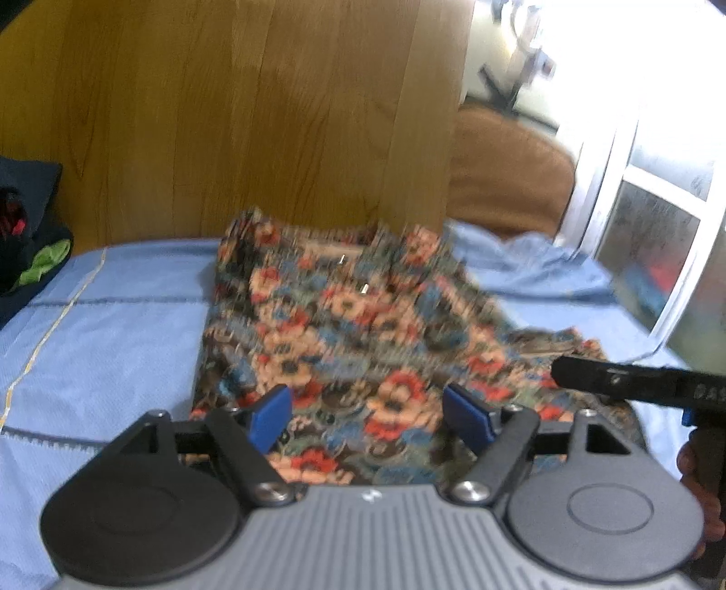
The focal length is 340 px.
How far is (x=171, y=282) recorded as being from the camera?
29.8 centimetres

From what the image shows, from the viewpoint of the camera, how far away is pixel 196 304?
0.275 m

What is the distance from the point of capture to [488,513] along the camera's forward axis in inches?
2.03

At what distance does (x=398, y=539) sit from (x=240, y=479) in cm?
3.6

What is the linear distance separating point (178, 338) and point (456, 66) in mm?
479

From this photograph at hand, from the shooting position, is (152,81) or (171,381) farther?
(152,81)

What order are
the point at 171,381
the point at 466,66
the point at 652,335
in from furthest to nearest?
the point at 652,335
the point at 466,66
the point at 171,381

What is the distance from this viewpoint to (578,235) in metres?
0.641

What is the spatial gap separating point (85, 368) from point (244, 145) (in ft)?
0.987

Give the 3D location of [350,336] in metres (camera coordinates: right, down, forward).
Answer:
(-0.012, 0.022, 0.237)

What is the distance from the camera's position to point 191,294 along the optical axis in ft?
0.936

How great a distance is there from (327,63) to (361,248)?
24.5 centimetres

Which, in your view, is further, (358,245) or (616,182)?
(616,182)

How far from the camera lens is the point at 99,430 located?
0.476 ft

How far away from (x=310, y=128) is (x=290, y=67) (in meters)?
0.085

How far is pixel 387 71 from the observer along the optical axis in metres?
0.362

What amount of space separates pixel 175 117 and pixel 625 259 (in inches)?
32.24

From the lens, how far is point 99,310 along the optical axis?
0.234m

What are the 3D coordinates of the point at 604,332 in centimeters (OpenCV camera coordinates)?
(33.1, 3.9, 38.9)

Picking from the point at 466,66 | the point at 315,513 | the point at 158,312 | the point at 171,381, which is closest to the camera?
the point at 315,513

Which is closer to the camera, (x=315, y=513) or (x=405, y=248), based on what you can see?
(x=315, y=513)

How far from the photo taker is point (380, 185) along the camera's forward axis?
0.452 m

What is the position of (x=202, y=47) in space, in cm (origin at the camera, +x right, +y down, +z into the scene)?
(-18.5, -28.8, 26.2)
